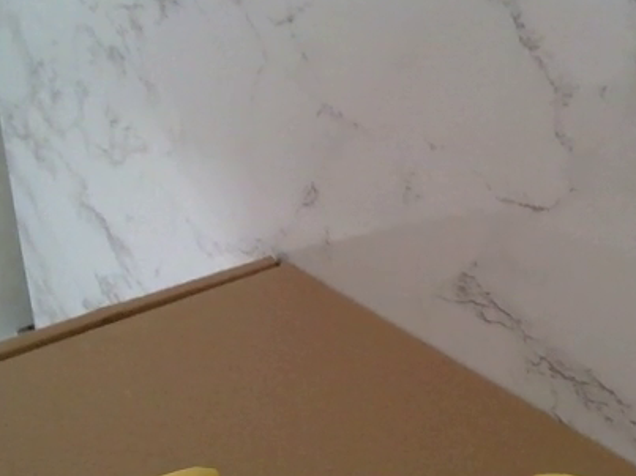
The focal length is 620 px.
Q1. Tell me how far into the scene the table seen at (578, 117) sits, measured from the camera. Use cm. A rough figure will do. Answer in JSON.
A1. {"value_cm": 17}

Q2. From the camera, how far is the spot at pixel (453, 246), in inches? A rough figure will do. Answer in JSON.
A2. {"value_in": 8}

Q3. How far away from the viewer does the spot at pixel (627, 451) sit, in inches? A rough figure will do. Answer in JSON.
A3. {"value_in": 7}

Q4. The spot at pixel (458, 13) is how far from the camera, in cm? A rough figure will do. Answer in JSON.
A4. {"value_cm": 19}

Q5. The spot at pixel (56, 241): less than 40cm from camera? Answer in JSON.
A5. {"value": false}

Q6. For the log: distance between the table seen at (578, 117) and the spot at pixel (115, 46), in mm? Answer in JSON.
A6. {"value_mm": 298}

